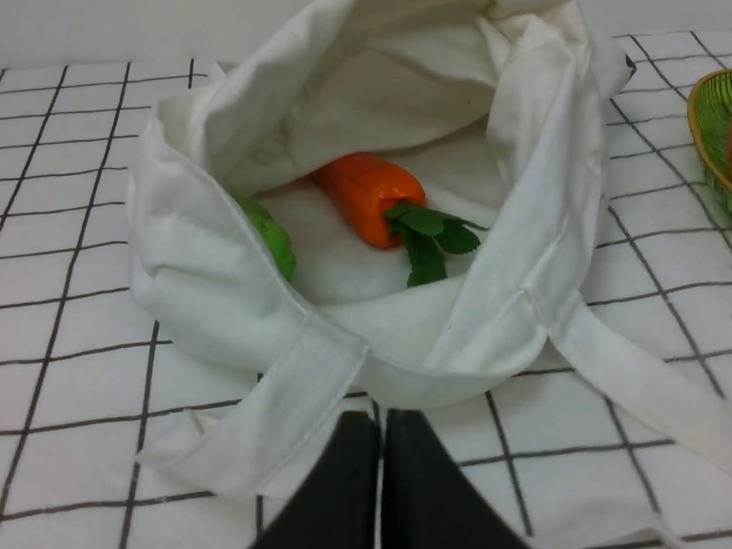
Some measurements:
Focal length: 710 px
Distance (the carrot @ (367, 196), point (565, 32)): 116 millimetres
line length point (513, 232) to point (298, 63): 106 millimetres
point (565, 32) camera range: 316 millimetres
estimated depth of point (399, 189): 354 millimetres
